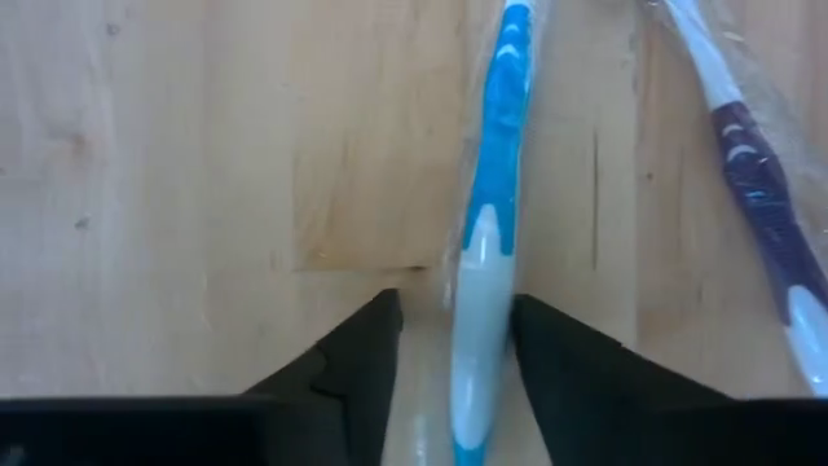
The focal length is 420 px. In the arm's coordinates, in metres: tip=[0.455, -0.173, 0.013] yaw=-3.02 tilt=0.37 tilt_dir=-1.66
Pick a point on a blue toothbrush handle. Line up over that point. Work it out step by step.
Blue toothbrush handle: at (490, 246)
Going straight down, the gripper lands at: (456, 310)
Error right in the picture ≈ 0.003 m
Error up in the picture ≈ 0.017 m
Picture right, in the arm's axes = (cos(yaw), sin(yaw)) = (cos(-3.02), sin(-3.02)) = (-0.993, -0.121)
Picture up, in the arm's axes = (-sin(yaw), cos(yaw)) = (0.121, -0.993)
Move = error right * picture right + error up * picture up = 0.003 * (-0.993, -0.121) + 0.017 * (0.121, -0.993) = (-0.001, -0.017) m
Target = tip + move = (0.455, -0.173) + (-0.001, -0.017) = (0.454, -0.190) m
Distance to move = sqrt((-0.001)^2 + (-0.017)^2) = 0.017 m
Already lined up (within 0.02 m)? 0.017 < 0.02, so yes
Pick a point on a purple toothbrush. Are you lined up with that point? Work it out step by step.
Purple toothbrush: at (753, 194)
Going straight down, the gripper lands at: (456, 310)
Error right in the picture ≈ 0.063 m
Error up in the picture ≈ 0.028 m
Picture right, in the arm's axes = (cos(yaw), sin(yaw)) = (cos(-3.02), sin(-3.02)) = (-0.993, -0.121)
Picture up, in the arm's axes = (-sin(yaw), cos(yaw)) = (0.121, -0.993)
Move = error right * picture right + error up * picture up = 0.063 * (-0.993, -0.121) + 0.028 * (0.121, -0.993) = (-0.059, -0.035) m
Target = tip + move = (0.455, -0.173) + (-0.059, -0.035) = (0.396, -0.208) m
Distance to move = sqrt((-0.059)^2 + (-0.035)^2) = 0.069 m
Lined up (within 0.02 m)? 0.069 >= 0.02, so no
